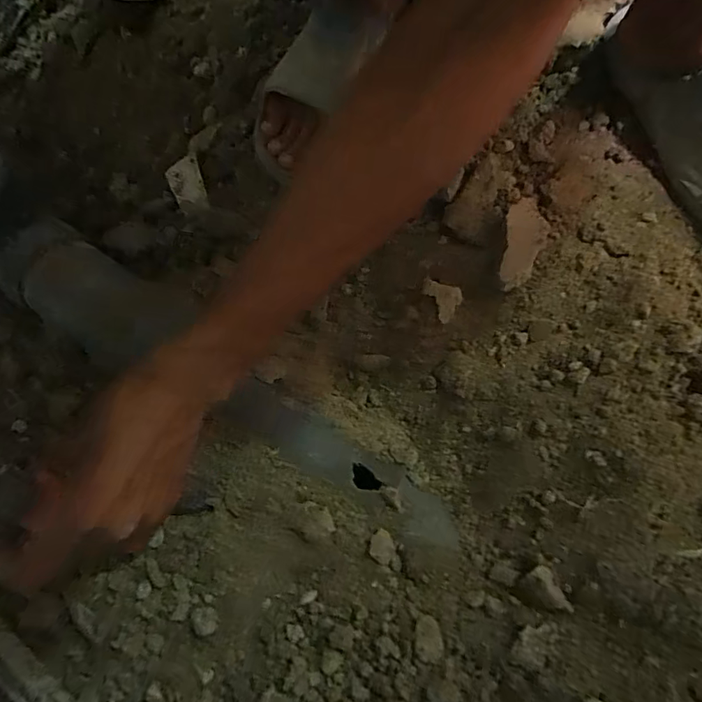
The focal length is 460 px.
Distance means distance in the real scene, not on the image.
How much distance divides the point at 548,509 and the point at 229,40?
22.57 inches

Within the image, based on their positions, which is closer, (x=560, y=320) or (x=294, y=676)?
(x=294, y=676)

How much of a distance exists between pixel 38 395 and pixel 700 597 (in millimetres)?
518

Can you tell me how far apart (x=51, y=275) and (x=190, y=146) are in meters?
0.20

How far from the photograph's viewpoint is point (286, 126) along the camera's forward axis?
449mm

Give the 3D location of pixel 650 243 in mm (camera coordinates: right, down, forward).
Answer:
(251, -90, 385)

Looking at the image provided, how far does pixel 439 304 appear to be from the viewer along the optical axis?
386mm

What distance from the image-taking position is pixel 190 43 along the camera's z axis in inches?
21.04

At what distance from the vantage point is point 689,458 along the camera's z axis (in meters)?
0.31

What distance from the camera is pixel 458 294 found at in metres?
0.38

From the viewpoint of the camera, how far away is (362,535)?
34.3 centimetres

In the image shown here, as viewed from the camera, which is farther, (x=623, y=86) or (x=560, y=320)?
(x=623, y=86)

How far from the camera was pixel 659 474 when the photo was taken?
0.31 meters

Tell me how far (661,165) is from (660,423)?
25.4cm

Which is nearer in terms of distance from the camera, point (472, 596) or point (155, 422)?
point (155, 422)

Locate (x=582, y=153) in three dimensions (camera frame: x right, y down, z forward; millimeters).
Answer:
(222, -190, 441)

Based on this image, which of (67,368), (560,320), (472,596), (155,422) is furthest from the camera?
(67,368)

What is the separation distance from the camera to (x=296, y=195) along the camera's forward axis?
0.28m

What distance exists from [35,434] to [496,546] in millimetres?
379

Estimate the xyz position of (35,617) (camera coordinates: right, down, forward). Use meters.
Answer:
(-0.203, 0.171, 0.296)

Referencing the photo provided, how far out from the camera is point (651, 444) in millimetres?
318

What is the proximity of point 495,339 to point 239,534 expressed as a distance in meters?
0.26

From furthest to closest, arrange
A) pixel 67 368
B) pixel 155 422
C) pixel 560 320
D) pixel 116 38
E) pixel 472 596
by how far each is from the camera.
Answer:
pixel 116 38 → pixel 67 368 → pixel 560 320 → pixel 472 596 → pixel 155 422
